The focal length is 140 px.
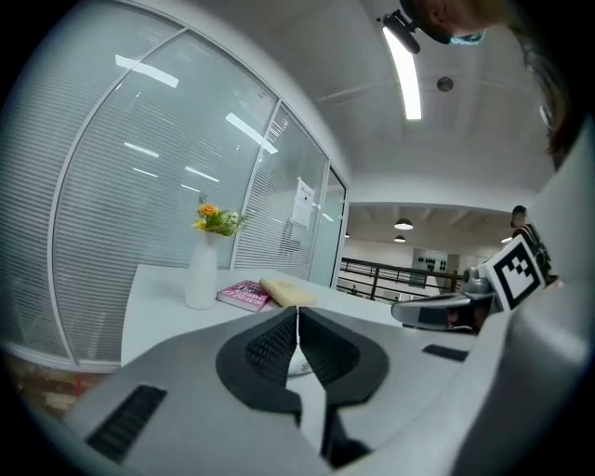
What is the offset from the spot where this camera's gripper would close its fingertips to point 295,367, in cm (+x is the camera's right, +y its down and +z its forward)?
(-1.1, 16.5, 7.6)

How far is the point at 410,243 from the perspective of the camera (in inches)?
128.72

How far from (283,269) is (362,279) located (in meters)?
2.154

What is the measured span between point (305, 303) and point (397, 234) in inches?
162.52

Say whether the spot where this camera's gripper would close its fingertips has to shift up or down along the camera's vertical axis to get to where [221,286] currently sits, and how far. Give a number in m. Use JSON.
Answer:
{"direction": "down", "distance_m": 0.168}

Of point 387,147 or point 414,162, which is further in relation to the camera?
point 387,147

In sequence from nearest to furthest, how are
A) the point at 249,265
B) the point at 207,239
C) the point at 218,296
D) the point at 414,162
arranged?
the point at 207,239 < the point at 218,296 < the point at 249,265 < the point at 414,162

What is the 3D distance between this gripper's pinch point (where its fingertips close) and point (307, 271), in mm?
1703

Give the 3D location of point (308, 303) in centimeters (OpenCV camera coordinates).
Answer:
(4.1, 24.5, 49.3)

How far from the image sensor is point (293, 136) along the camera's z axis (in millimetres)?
1307

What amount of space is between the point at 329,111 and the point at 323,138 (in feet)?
2.164

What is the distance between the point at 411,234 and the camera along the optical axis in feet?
10.771

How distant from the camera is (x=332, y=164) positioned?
2.050 metres

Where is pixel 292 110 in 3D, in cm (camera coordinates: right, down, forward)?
(-5.0, -138.7, 120.9)

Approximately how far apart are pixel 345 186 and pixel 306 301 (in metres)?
2.612

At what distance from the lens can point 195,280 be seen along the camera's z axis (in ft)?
1.124

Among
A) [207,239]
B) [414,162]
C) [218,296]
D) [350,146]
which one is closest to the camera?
[207,239]

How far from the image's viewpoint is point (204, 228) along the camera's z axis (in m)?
0.363

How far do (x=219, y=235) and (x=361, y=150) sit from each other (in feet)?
11.564

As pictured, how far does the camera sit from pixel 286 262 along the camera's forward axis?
1422 mm

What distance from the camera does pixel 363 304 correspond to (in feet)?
2.222

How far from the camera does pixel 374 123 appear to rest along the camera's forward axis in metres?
2.052

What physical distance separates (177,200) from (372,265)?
2.970 metres

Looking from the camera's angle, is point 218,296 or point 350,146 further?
point 350,146

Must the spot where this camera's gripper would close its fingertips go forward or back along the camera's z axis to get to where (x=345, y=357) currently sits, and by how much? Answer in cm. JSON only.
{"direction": "back", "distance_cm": 5.2}

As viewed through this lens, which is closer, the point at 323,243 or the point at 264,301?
the point at 264,301

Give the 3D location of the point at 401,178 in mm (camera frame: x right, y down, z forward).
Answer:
(1971, -1139, 2186)
